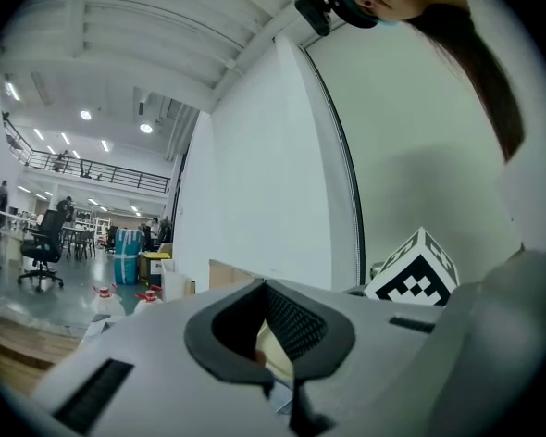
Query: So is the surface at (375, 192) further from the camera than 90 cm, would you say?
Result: no
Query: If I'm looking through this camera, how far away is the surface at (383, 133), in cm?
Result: 42.1 cm
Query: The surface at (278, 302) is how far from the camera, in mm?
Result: 89 mm
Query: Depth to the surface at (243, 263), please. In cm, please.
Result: 52.8 cm
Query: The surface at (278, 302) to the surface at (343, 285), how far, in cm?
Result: 34.5 cm
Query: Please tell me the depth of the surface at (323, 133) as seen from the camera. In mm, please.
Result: 401 mm
